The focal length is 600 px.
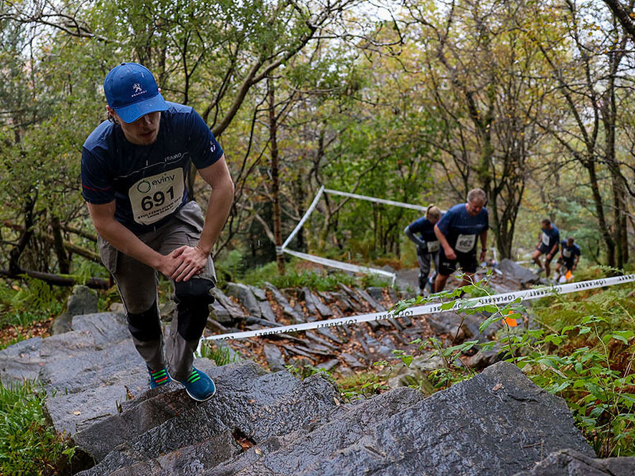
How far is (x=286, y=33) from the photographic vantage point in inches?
327

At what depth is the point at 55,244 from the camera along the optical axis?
1102 cm

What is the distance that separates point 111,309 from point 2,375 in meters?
3.25

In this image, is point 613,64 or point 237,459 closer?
point 237,459

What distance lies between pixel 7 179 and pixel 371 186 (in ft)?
34.2

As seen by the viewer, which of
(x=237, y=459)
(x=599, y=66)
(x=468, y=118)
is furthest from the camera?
(x=468, y=118)

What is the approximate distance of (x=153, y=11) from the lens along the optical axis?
768 centimetres

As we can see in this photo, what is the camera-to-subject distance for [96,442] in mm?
3381

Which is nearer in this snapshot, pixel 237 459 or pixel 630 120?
pixel 237 459

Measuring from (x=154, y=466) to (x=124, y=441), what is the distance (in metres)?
0.64

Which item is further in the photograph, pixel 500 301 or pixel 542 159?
pixel 542 159

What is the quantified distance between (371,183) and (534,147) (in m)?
4.50

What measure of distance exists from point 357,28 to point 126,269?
6663mm

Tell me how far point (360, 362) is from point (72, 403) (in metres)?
3.62

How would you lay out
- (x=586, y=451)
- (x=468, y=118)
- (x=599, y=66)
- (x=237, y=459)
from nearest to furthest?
(x=586, y=451), (x=237, y=459), (x=599, y=66), (x=468, y=118)

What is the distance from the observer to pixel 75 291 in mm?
8573

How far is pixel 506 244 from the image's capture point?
1774 centimetres

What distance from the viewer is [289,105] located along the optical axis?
11633 millimetres

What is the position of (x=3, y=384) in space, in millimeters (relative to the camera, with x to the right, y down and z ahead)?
(-2637, 1231, 5132)

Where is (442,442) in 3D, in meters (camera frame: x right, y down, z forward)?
(0.49, 0.79, 2.32)

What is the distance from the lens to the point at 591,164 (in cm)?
1321

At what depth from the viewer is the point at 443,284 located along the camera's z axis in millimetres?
8593

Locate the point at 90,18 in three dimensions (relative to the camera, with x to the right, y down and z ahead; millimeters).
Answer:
(-3087, -2984, 8290)
